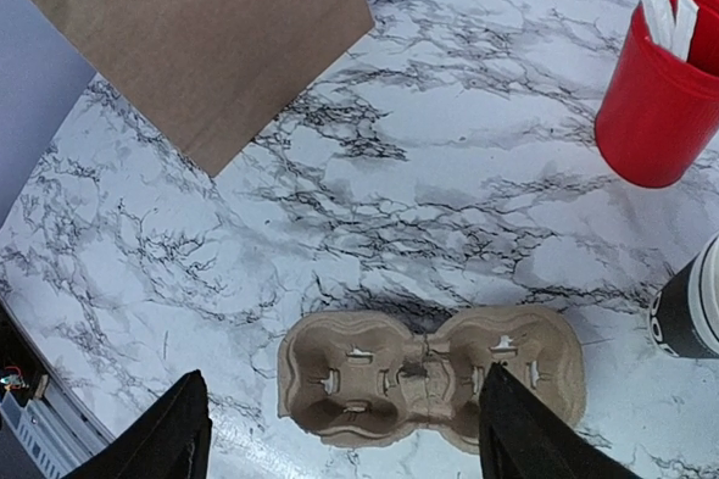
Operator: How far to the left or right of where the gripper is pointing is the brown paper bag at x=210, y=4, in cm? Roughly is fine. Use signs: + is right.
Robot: -11
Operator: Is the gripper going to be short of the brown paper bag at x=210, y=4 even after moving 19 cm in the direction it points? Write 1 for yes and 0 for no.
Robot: 1
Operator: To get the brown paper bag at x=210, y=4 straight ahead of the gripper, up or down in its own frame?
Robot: up
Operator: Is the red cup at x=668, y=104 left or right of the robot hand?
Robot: right
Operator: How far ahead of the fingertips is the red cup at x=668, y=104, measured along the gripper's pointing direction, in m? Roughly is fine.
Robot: 0.16
